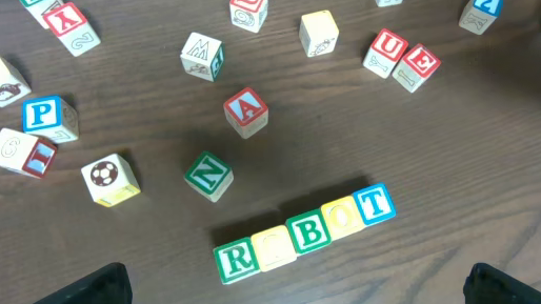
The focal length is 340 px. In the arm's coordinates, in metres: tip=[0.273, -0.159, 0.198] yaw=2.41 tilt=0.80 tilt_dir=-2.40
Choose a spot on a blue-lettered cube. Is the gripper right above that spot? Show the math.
Blue-lettered cube: at (47, 114)
Where the gripper would land: (266, 283)
Offset right in the image ≈ -0.189 m
Offset up in the image ≈ 0.130 m
Image right, in the arm's axes = (cos(yaw), sin(yaw)) = (cos(2.41), sin(2.41)) = (-0.744, 0.668)
Image up, in the arm's axes = (-sin(yaw), cos(yaw)) = (-0.668, -0.744)
Move = offset right · image right + offset up · image up = -0.189 · (-0.744, 0.668) + 0.130 · (-0.668, -0.744) = (0.054, -0.223) m
Target = tip + move = (0.273, -0.159) + (0.054, -0.223) = (0.327, -0.382) m
Length of the move = √(0.054² + (-0.223)²) = 0.229 m
Lined up (within 0.02 m)? 0.229 ≥ 0.02, so no
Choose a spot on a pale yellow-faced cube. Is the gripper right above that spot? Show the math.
Pale yellow-faced cube: at (319, 32)
Where the gripper would land: (266, 283)
Offset right in the image ≈ 0.041 m
Offset up in the image ≈ 0.233 m
Image right, in the arm's axes = (cos(yaw), sin(yaw)) = (cos(2.41), sin(2.41)) = (-0.744, 0.668)
Image up, in the arm's axes = (-sin(yaw), cos(yaw)) = (-0.668, -0.744)
Move = offset right · image right + offset up · image up = 0.041 · (-0.744, 0.668) + 0.233 · (-0.668, -0.744) = (-0.186, -0.146) m
Target = tip + move = (0.273, -0.159) + (-0.186, -0.146) = (0.087, -0.305) m
Length of the move = √((-0.186)² + (-0.146)²) = 0.236 m
Lined up (within 0.02 m)? 0.236 ≥ 0.02, so no
